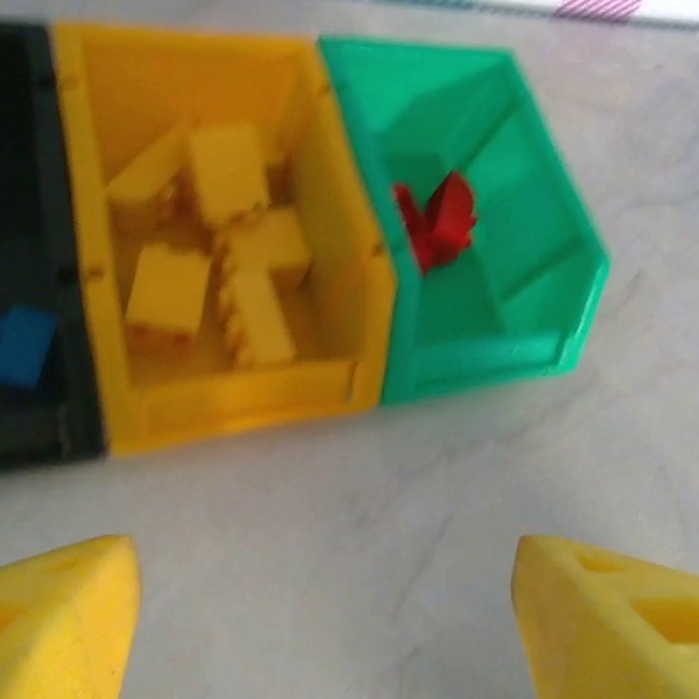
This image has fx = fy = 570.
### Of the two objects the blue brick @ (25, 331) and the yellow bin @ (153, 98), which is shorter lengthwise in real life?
blue brick

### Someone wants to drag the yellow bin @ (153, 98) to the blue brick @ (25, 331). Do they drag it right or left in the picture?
left

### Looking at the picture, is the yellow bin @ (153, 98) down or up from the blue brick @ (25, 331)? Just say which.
up

